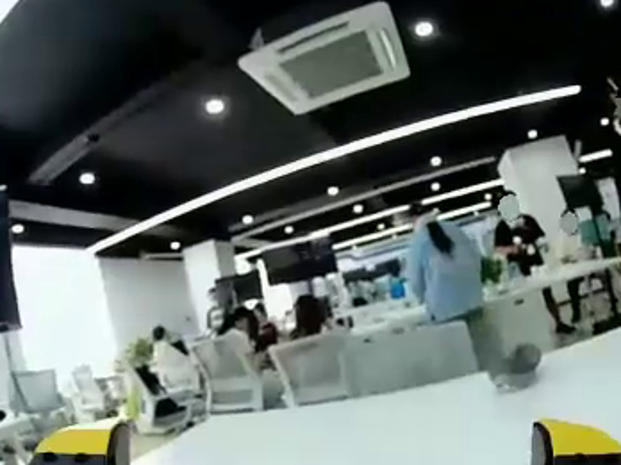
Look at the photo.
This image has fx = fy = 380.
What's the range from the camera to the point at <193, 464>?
77.1 cm or so.

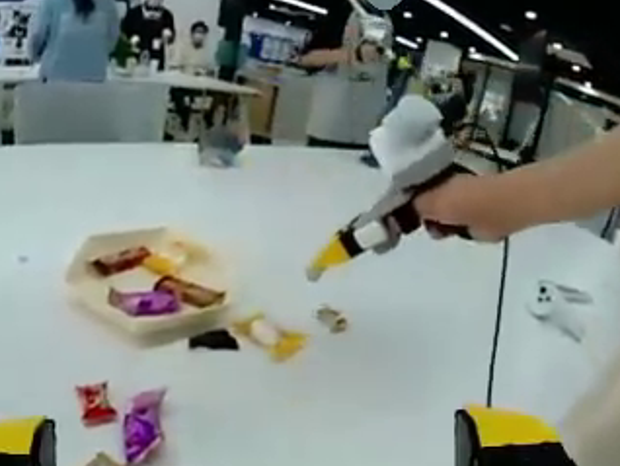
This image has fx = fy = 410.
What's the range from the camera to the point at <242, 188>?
89.9 cm or so.

